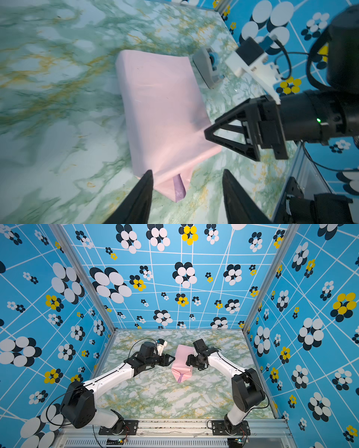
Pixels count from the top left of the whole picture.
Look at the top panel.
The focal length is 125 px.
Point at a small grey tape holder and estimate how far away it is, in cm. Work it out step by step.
Pixel: (205, 67)
Endpoints: (200, 49), (219, 82)
Apparent span = sqrt((219 - 200)^2 + (82 - 49)^2) = 38 px
Physical span ≈ 10.9 cm
Depth = focal length * physical span / apparent span = 125 * 10.9 / 38 = 35.9 cm
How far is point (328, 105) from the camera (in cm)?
13.7
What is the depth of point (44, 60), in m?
0.215
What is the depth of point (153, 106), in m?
0.202
